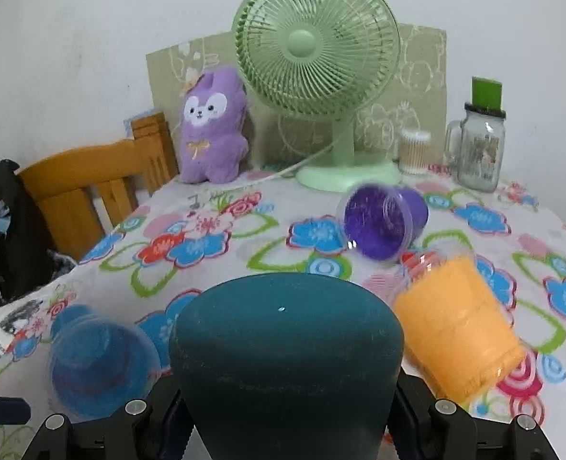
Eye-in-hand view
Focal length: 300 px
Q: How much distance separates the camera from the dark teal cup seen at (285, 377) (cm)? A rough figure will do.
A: 6 cm
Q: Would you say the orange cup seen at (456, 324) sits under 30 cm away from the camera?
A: yep
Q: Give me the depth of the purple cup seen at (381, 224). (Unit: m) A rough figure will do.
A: 0.29 m
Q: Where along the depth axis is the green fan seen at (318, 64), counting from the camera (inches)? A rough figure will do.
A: 12 in
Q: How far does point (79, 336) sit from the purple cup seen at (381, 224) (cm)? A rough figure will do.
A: 28 cm
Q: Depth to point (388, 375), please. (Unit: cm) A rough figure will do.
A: 6 cm
